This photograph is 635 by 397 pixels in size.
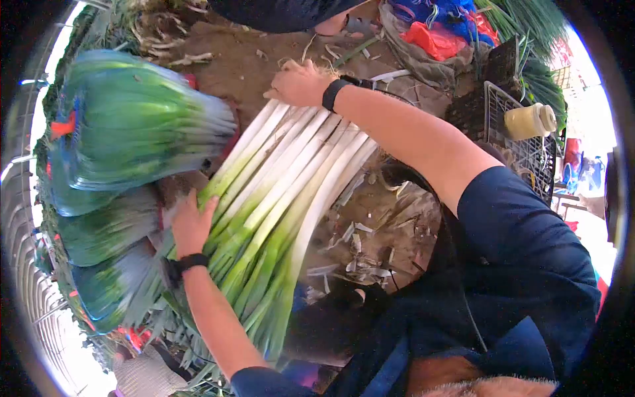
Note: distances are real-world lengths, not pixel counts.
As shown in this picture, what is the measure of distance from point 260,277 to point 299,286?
49.0 cm

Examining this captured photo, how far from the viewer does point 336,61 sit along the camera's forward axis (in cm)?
67.8

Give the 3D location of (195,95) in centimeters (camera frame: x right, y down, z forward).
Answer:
(-35.2, -31.1, 48.6)

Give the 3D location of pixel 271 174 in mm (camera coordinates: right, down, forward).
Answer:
(-81, -47, 404)

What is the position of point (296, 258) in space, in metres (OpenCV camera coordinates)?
(-0.028, 0.115, 0.376)

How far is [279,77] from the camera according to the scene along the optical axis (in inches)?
14.42

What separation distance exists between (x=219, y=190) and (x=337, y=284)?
0.606 m

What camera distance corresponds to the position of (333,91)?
0.957 ft

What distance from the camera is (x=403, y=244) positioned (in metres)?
0.751

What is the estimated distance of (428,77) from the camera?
1.974 feet

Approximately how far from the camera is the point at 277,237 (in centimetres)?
38.5

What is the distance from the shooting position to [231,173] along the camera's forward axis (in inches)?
15.72

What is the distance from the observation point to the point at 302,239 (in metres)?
0.374

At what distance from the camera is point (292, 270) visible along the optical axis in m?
0.376

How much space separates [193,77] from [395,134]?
948 millimetres
